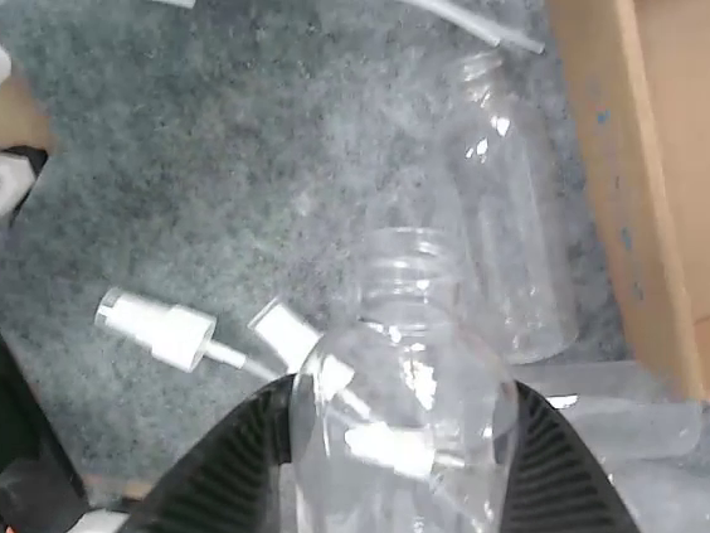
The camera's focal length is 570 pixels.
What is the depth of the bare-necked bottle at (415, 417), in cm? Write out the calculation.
True size ≈ 4.9 cm
Edges: (291, 417), (516, 417)
Size in pixels = 516 - 291 = 225 px
Depth = focal length · true size / size in pixels = 570 · 4.9 / 225 = 12.4 cm
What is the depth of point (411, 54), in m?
0.22
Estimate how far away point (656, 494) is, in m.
0.29
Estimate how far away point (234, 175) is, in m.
0.23
